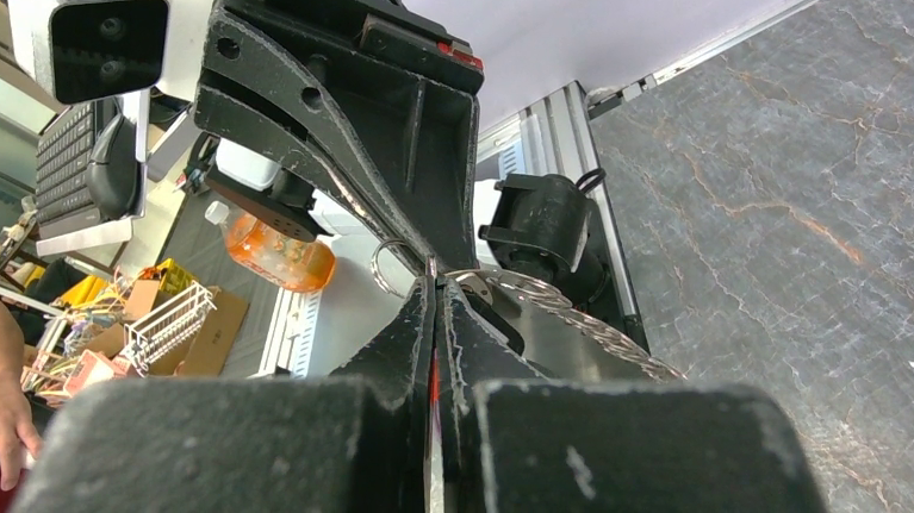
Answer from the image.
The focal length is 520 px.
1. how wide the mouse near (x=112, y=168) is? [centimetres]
4.8
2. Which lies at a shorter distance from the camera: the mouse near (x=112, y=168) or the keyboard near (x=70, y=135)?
mouse
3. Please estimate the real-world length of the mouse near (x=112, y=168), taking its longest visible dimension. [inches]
3.8
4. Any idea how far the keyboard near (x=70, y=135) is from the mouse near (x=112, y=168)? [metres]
0.180
